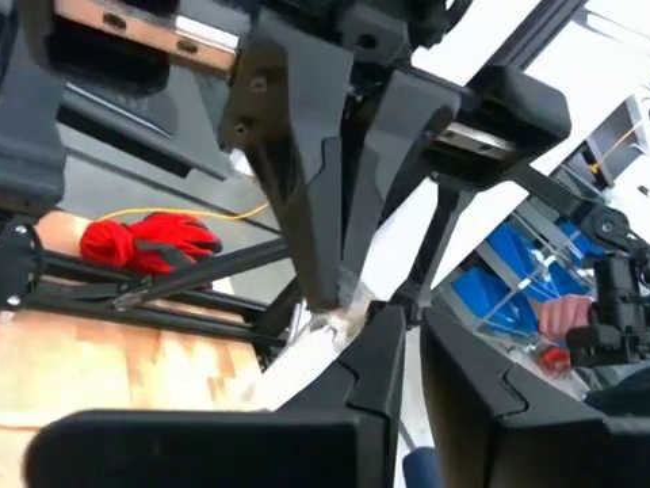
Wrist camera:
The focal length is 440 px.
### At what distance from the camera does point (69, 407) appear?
418 millimetres

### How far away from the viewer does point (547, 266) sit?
3611 millimetres

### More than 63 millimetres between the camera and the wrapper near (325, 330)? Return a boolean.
true

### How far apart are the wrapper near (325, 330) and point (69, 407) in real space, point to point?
390 millimetres

